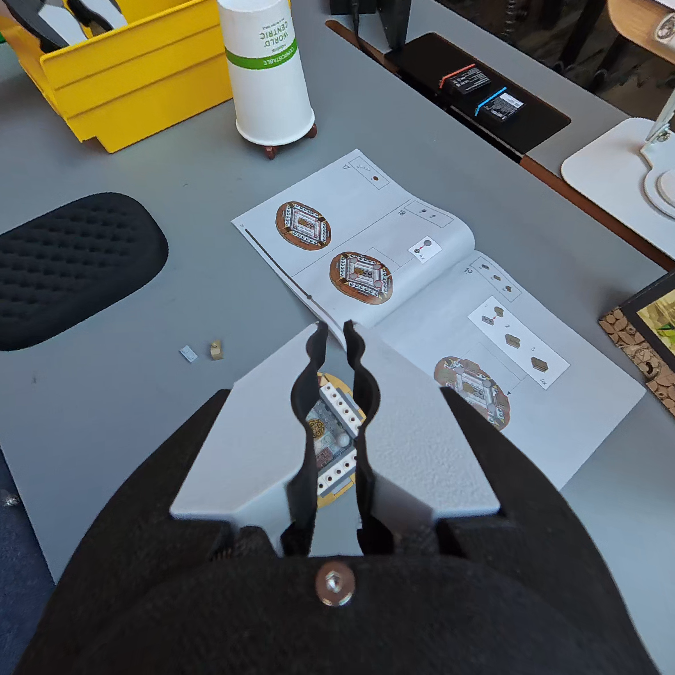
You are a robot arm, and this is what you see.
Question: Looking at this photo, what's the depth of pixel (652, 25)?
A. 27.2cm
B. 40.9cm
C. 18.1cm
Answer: A

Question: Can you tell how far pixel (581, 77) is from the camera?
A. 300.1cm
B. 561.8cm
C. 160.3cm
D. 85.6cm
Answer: C

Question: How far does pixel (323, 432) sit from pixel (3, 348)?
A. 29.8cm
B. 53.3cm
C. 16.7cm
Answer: A

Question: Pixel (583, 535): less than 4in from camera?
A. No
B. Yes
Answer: B

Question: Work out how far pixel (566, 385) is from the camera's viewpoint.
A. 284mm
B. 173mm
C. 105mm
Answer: A

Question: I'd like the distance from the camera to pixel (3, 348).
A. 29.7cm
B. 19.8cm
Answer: A

